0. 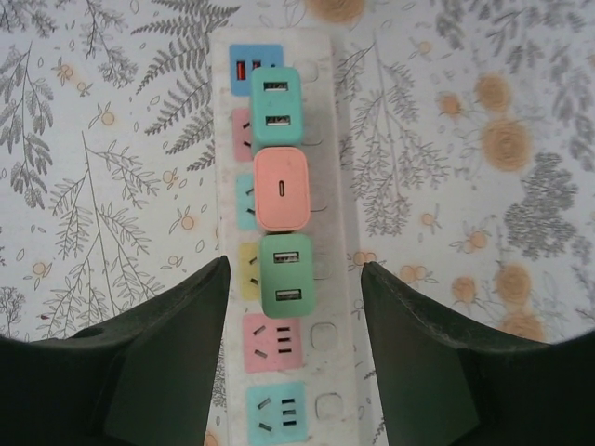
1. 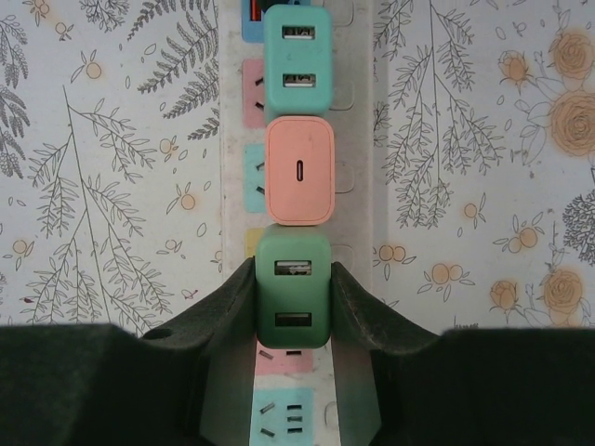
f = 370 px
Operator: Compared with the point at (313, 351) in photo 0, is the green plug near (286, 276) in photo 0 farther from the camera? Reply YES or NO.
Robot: NO
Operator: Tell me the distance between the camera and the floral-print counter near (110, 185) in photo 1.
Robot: 20.6 cm
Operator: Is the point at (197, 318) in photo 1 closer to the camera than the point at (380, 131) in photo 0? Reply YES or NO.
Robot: YES
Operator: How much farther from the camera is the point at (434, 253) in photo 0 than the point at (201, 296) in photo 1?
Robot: 5.1 cm
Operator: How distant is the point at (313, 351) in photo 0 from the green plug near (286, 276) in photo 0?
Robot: 6.9 cm
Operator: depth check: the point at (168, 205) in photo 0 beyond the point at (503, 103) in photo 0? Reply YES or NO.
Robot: NO
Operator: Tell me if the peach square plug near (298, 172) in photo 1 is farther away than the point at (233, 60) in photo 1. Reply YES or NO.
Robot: NO
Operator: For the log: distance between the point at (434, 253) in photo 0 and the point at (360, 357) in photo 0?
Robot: 9.1 cm
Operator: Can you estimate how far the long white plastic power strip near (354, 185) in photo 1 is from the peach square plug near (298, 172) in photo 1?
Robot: 5.6 cm
